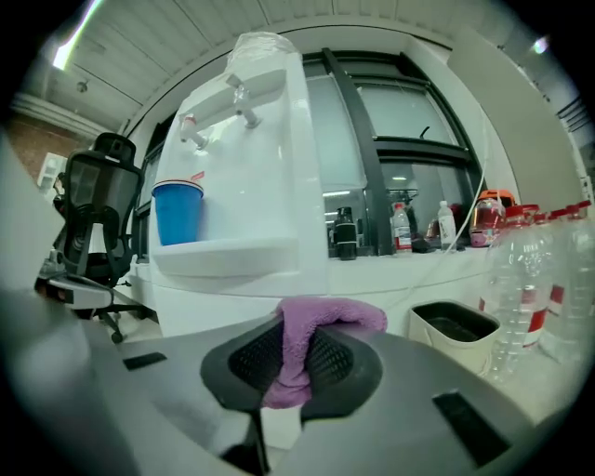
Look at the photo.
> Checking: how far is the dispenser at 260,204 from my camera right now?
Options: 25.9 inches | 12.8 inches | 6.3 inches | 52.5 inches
6.3 inches
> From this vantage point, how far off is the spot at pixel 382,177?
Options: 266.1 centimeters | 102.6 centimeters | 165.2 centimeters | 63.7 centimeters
63.7 centimeters
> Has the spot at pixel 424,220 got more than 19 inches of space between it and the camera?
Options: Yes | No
Yes
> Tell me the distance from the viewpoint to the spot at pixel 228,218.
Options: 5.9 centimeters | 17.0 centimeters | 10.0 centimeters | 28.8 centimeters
17.0 centimeters
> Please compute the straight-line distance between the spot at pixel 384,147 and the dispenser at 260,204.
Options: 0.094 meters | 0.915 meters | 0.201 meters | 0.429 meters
0.915 meters
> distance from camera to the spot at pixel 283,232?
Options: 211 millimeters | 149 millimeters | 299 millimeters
149 millimeters
